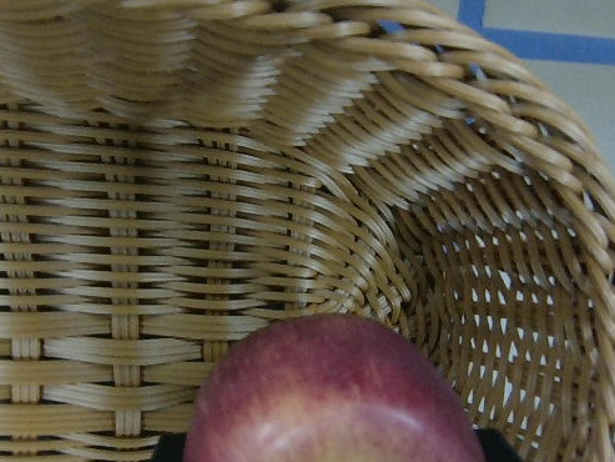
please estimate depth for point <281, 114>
about 17.9 cm
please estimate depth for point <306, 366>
about 13.7 cm
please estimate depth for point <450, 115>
about 15.8 cm
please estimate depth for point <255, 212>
about 20.0 cm
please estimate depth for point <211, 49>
about 14.5 cm
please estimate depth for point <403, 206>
about 21.2 cm
